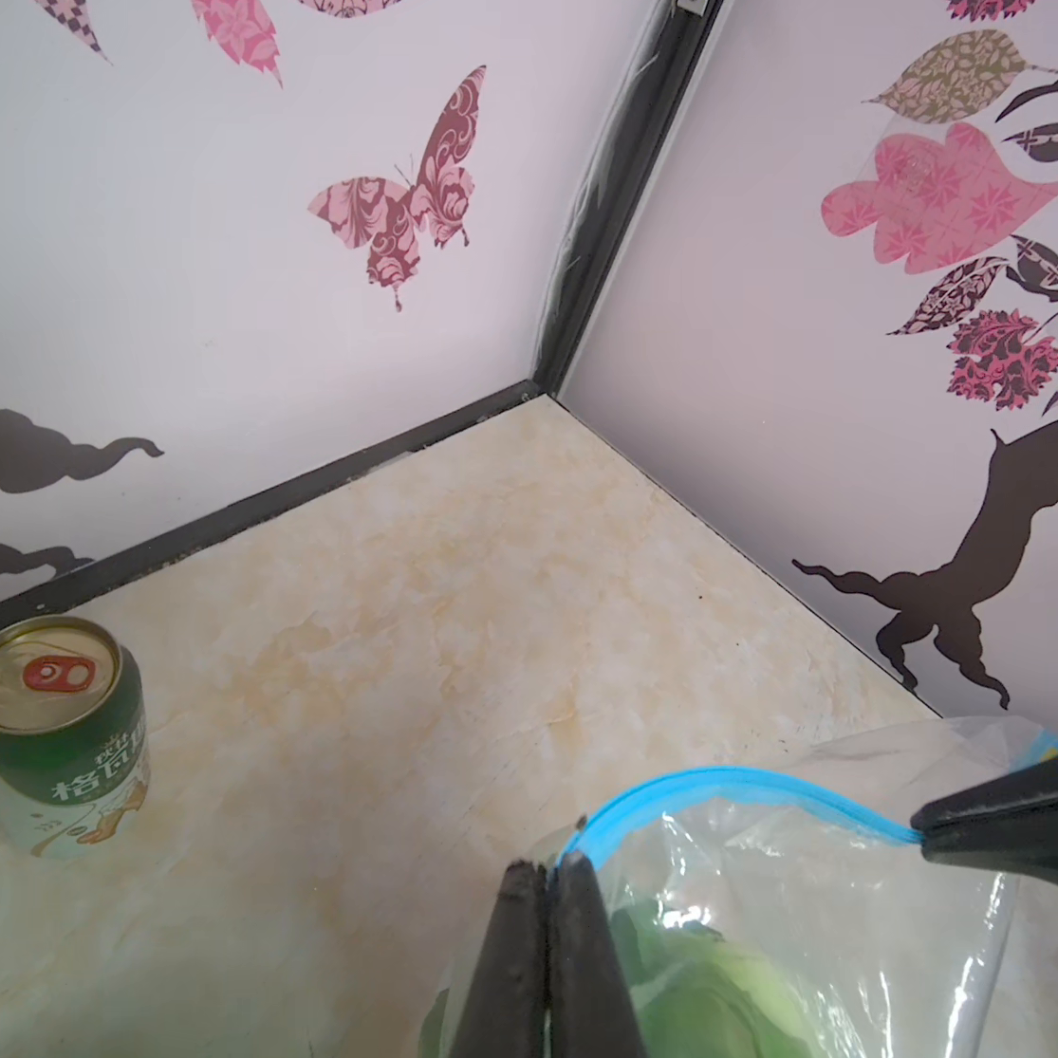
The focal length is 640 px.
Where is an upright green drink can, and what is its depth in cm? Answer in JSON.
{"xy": [53, 735], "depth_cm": 25.4}
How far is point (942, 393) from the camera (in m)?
0.60
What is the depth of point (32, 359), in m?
0.35
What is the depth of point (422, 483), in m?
0.60
